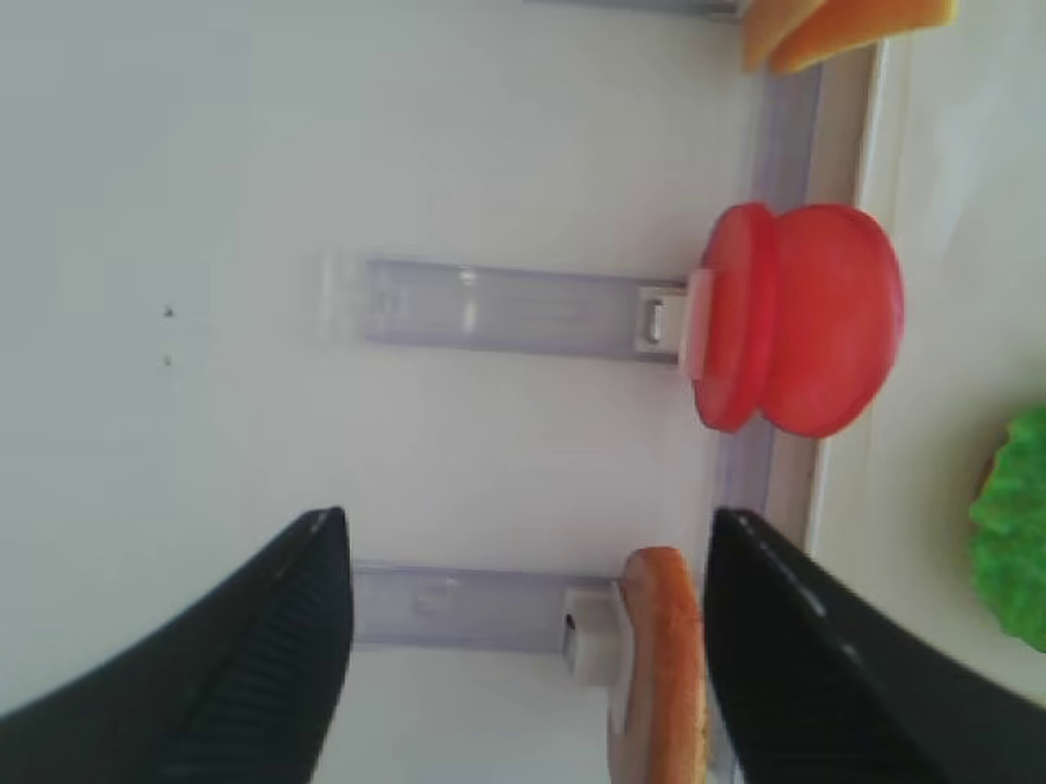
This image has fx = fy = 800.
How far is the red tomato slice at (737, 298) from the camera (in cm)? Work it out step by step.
True size ~ 7.5 cm
Endpoints: (727, 430), (745, 204)
Apparent size = sqrt((745 - 727)**2 + (430 - 204)**2) = 227 px
Depth = focal length * true size / apparent size = 800 * 7.5 / 227 = 26.4 cm
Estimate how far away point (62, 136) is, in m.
0.313
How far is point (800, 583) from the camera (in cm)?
9.2
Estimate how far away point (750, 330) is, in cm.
24.4
